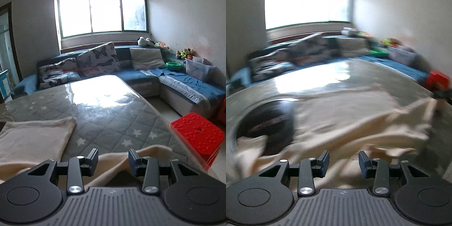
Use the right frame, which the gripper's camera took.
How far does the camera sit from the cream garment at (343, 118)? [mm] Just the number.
296
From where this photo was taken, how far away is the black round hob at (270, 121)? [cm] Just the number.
29.0
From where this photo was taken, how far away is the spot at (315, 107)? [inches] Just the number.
13.0
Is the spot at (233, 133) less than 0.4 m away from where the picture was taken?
yes
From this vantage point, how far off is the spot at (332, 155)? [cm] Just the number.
21.0
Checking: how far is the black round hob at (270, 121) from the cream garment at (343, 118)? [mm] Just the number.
183
